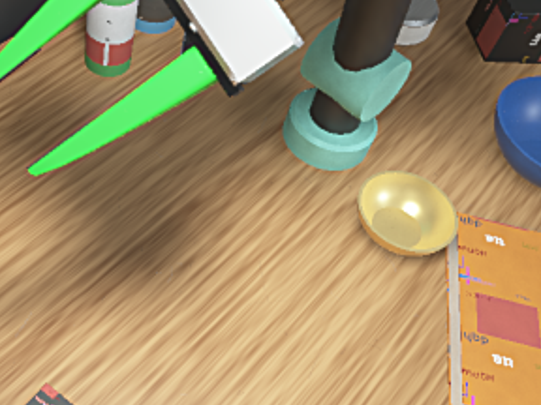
direct distance the bowl at (x=406, y=212)–the point at (x=508, y=34): 0.27 m
measured depth of the bowl at (x=406, y=212): 0.72 m
the point at (x=483, y=12) observed depth: 0.90 m
the point at (x=46, y=21) depth: 0.35 m
estimated depth of the point at (x=399, y=207): 0.72 m
